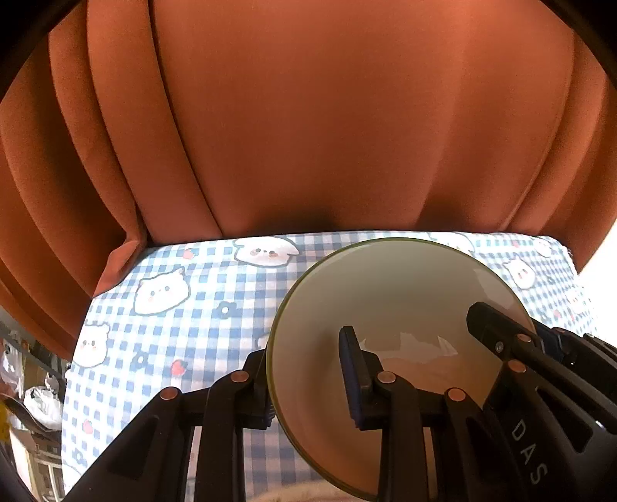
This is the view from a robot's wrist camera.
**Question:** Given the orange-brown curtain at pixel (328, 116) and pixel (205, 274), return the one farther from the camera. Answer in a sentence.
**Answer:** Pixel (205, 274), it's more distant.

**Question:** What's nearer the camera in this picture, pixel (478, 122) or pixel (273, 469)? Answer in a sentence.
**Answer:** The nearer one is pixel (273, 469).

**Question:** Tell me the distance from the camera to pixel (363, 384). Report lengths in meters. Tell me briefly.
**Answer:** About 0.073 m from the camera.

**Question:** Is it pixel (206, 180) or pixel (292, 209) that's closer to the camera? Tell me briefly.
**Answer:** Pixel (206, 180), it seems.

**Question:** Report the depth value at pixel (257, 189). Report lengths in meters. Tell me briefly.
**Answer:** 0.314 m from the camera.

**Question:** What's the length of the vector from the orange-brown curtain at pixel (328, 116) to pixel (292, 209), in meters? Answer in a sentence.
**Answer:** I'd say 0.153 m.

